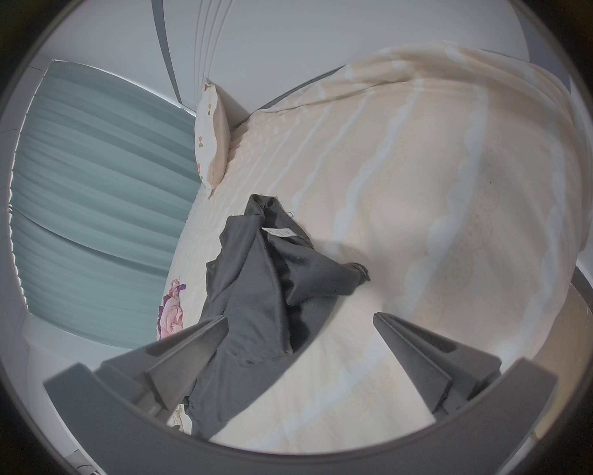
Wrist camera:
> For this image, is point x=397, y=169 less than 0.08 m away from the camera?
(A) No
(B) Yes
(A) No
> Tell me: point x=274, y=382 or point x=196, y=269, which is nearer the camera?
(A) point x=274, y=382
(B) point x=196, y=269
(A) point x=274, y=382
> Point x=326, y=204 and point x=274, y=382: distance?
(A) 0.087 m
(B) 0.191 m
(B) 0.191 m
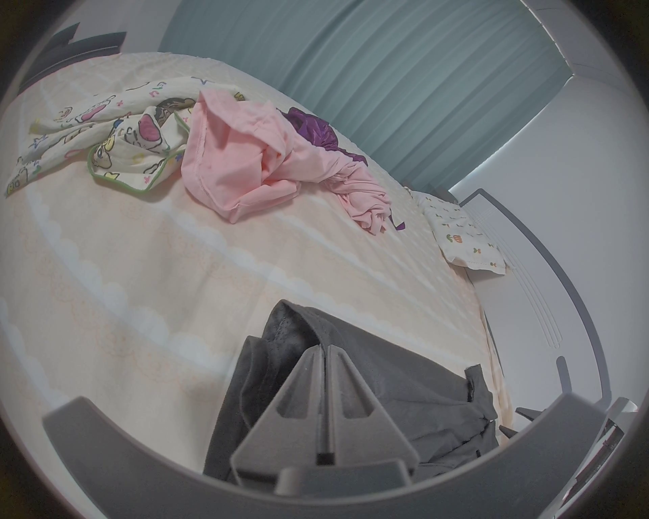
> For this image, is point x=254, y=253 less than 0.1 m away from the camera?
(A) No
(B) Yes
(A) No
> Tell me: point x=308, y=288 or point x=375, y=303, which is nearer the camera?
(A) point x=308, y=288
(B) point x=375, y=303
(A) point x=308, y=288
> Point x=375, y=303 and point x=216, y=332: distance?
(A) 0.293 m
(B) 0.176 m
(B) 0.176 m
